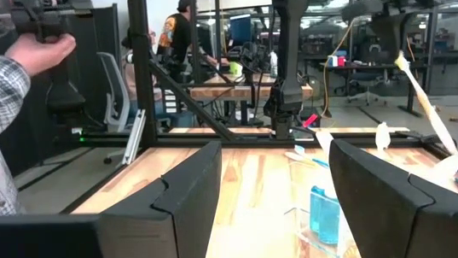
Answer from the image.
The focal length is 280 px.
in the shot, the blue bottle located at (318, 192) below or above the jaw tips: below
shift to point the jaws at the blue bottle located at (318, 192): 3 in to the right, 7 in down
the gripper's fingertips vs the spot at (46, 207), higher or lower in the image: higher
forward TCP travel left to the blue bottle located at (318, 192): 9 in
